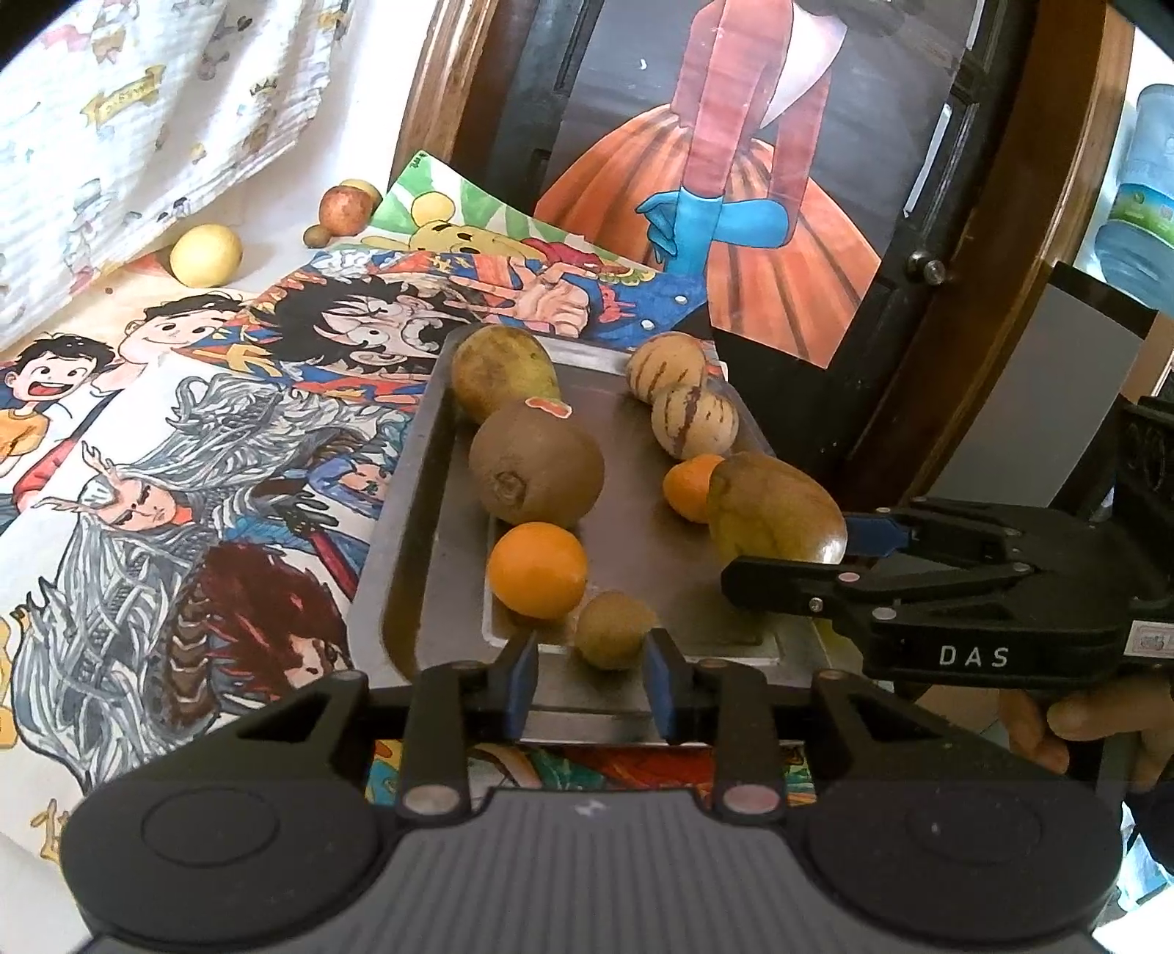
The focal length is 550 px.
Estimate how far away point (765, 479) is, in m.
0.194
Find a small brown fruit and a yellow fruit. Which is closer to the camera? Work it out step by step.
Small brown fruit: at (613, 624), depth ≈ 16.2 cm
Yellow fruit: at (205, 256), depth ≈ 30.3 cm
Depths: 16.2 < 30.3
Closer to the camera: small brown fruit
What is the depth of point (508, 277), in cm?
44.6
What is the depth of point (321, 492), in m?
0.198
